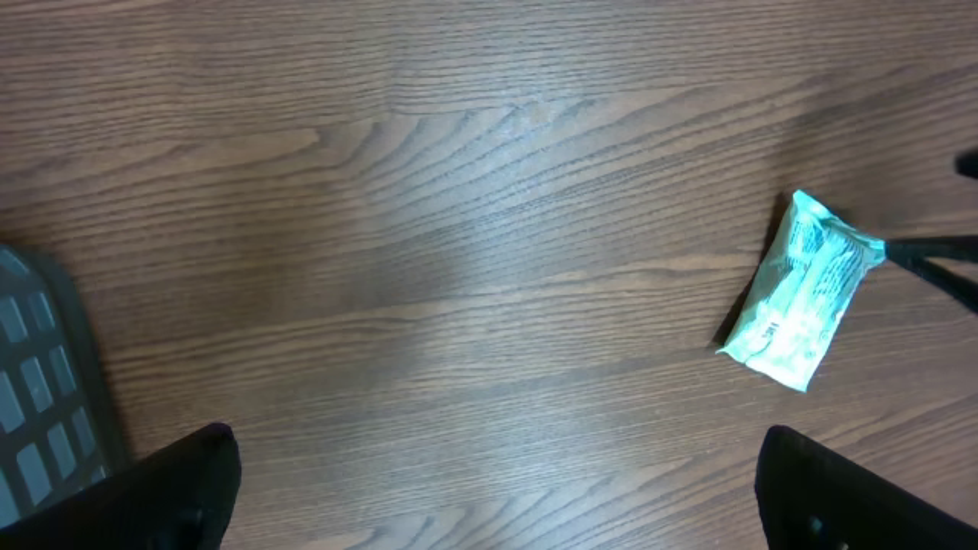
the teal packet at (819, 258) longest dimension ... 0.125 m
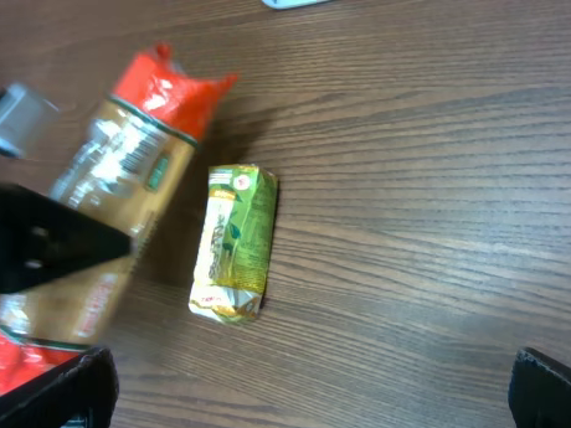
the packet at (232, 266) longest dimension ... 0.135 m
